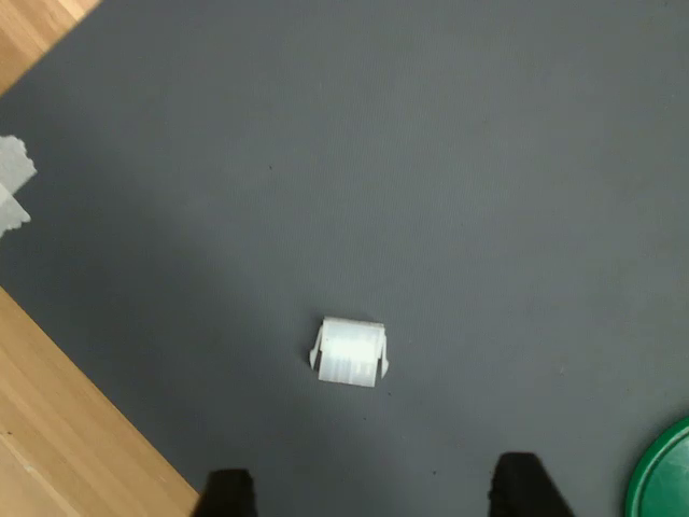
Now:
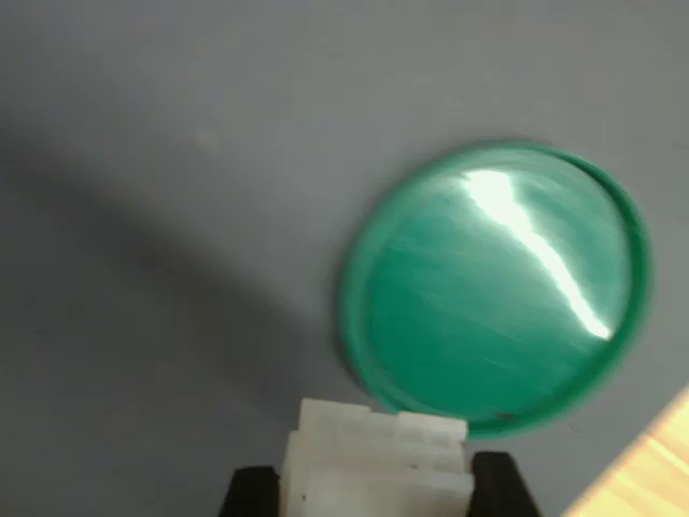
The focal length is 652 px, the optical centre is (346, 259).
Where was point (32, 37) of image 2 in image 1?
[480, 307]
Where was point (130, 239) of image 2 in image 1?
[501, 430]
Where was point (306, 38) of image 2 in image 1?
[634, 329]
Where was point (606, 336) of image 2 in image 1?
out of view
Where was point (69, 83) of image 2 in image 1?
[492, 334]
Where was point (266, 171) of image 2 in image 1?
[593, 403]
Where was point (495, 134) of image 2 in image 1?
out of view
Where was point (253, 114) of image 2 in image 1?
[593, 368]
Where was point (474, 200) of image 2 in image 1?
out of view
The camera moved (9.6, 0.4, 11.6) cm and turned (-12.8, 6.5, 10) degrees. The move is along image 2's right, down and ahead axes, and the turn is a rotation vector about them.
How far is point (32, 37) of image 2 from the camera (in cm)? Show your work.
In image 1: (480, 307)
Lens distortion: small
Corrected for the turn = (480, 307) rotated by (12.8, -6.5, -10) degrees = (399, 144)
Shift in x = 399 - 32 = 367 px
Pixels from centre = 399 - 346 = 53 px
Depth = (focal length * move right - pixels from centre * move ahead) / shift = (652 * 9.6 - 53 * 11.6) / 367 = (6259.2 - 614.8) / 367 = 5644.4 / 367 = 15.4 cm
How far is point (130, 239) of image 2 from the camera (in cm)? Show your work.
In image 1: (501, 430)
Lens distortion: small
Corrected for the turn = (501, 430) rotated by (12.8, -6.5, -10) degrees = (435, 258)
Shift in x = 435 - 130 = 305 px
Pixels from centre = 435 - 346 = 89 px
Depth = (focal length * move right - pixels from centre * move ahead) / shift = (652 * 9.6 - 89 * 11.6) / 305 = (6259.2 - 1032.4) / 305 = 5226.8 / 305 = 17.1 cm
